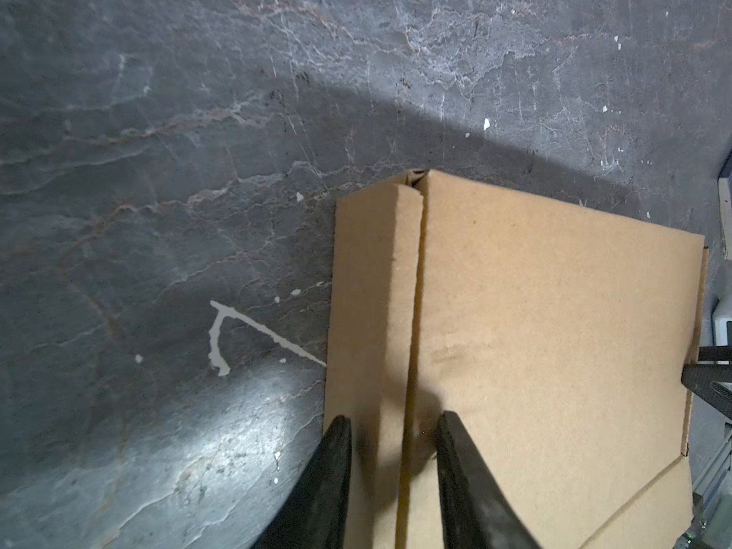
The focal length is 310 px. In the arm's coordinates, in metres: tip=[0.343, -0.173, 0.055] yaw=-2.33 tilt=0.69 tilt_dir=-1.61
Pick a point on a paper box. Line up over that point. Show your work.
Paper box: pixel (549, 333)
Spot straight below the gripper: (391, 438)
Error right in the picture ≈ 0.070 m
Error up in the picture ≈ 0.022 m
Picture right, in the arm's axes = (cos(yaw), sin(yaw)) = (cos(-2.33), sin(-2.33)) = (-0.688, -0.725)
Picture up, in the arm's axes = (-sin(yaw), cos(yaw)) = (0.725, -0.688)
Move = error right × picture right + error up × picture up = 0.070 × (-0.688, -0.725) + 0.022 × (0.725, -0.688) = (-0.032, -0.066) m
Goal = tip + move = (0.343, -0.173) + (-0.032, -0.066) = (0.311, -0.239) m
Distance to move = √((-0.032)² + (-0.066)²) = 0.073 m
Already lined up (within 0.02 m)? 0.073 ≥ 0.02, so no
